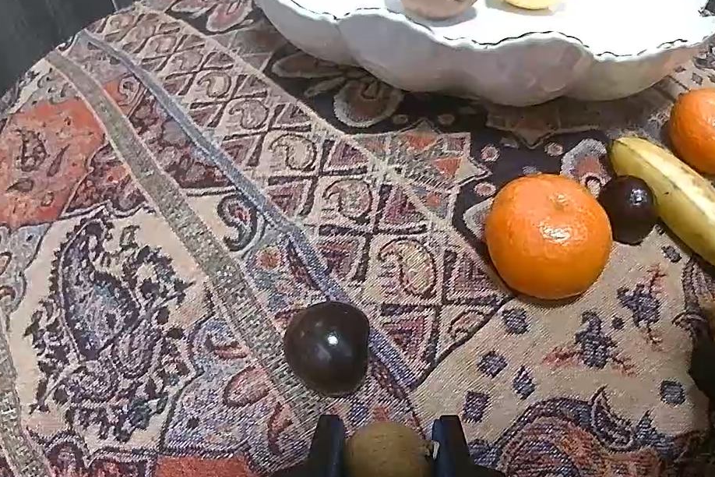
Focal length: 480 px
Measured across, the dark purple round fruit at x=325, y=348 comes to 27 millimeters.
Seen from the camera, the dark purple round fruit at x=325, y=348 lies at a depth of 143 millimeters.
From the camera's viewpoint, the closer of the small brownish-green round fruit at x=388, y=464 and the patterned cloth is the small brownish-green round fruit.
